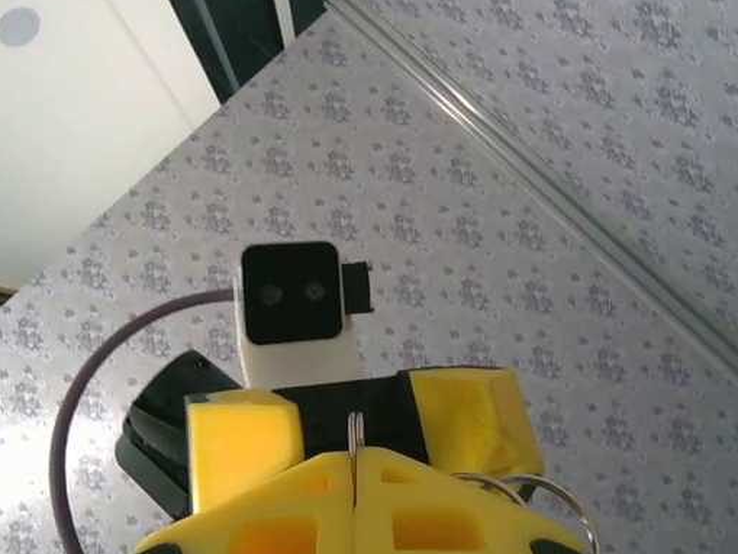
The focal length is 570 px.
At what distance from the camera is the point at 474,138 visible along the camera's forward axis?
0.813 m

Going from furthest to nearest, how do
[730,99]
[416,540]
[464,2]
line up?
1. [464,2]
2. [730,99]
3. [416,540]

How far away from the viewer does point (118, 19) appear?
2.045m

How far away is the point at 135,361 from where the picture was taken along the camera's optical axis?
748 mm

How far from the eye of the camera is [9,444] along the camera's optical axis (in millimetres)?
724

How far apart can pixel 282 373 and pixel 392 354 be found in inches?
21.45

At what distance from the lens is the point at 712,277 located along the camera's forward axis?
69.9cm

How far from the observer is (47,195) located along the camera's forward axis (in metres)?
2.444

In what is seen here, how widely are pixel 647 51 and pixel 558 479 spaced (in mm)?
520

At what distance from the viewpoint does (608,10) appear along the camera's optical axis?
51.2 cm

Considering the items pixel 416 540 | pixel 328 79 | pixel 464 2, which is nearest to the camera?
pixel 416 540

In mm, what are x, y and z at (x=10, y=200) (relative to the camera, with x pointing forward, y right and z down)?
(2289, -1500, -318)

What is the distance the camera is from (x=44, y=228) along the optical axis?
2.595 meters

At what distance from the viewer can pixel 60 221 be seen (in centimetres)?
264.7

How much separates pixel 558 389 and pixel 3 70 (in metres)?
1.999

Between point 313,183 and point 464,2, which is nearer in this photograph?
point 464,2

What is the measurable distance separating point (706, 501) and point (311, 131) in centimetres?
72.4

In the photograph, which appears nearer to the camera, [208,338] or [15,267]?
[208,338]

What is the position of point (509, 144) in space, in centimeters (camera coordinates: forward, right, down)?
(79.2, 19.5, -18.5)

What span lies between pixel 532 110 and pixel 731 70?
26.7 centimetres

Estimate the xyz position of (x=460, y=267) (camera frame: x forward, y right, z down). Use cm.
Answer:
(78.7, 12.5, -1.3)

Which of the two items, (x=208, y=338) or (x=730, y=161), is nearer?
(x=730, y=161)

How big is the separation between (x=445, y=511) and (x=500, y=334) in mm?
722
